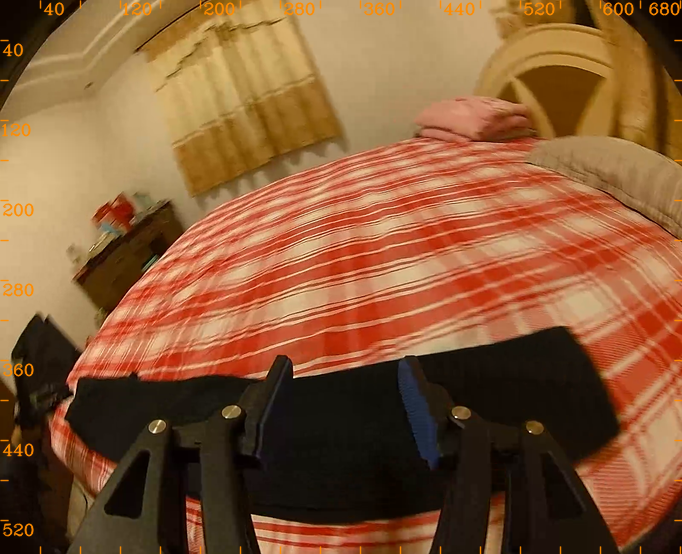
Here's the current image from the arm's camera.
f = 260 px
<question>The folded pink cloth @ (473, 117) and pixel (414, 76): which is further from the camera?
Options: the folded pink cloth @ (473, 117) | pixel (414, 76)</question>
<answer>pixel (414, 76)</answer>
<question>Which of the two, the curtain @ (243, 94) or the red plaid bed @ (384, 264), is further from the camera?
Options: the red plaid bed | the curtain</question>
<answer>the curtain</answer>
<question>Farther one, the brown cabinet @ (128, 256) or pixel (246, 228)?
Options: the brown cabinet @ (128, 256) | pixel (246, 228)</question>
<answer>the brown cabinet @ (128, 256)</answer>
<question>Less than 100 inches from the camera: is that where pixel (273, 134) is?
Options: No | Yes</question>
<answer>Yes</answer>
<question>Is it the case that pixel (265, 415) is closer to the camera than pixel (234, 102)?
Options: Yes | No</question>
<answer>Yes</answer>
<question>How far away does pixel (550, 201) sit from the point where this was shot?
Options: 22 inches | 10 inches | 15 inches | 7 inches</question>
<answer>15 inches</answer>
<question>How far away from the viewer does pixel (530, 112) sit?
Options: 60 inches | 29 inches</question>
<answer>29 inches</answer>
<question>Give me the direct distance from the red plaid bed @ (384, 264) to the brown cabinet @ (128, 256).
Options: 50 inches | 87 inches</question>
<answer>87 inches</answer>
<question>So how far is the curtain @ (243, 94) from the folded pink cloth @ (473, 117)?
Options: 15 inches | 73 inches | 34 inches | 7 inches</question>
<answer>73 inches</answer>
